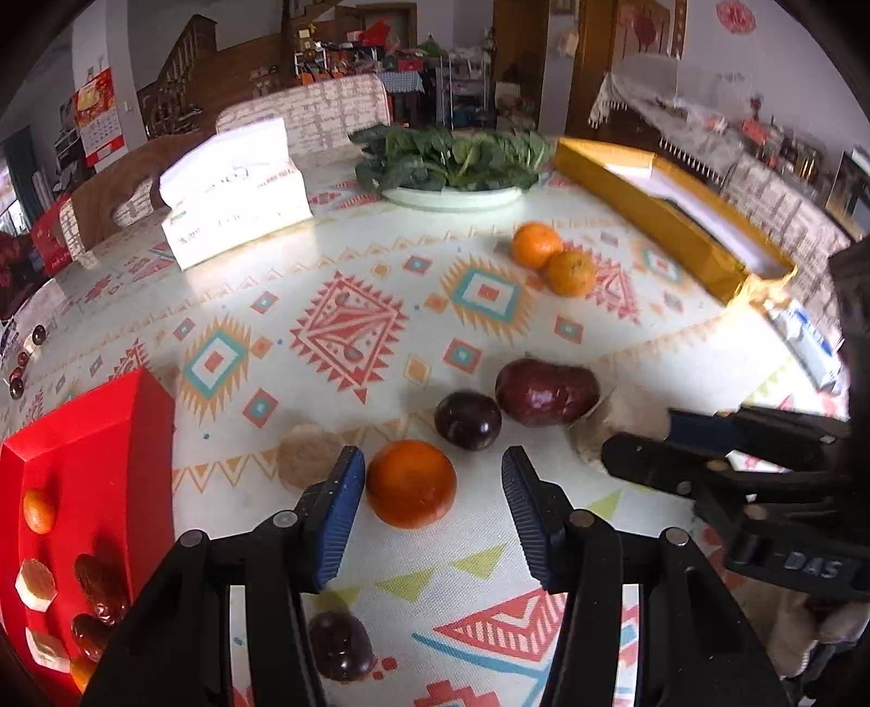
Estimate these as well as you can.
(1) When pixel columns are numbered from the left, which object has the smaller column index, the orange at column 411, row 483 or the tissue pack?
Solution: the tissue pack
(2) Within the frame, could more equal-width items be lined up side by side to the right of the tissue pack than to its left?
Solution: yes
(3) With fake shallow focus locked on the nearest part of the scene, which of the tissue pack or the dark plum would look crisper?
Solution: the dark plum
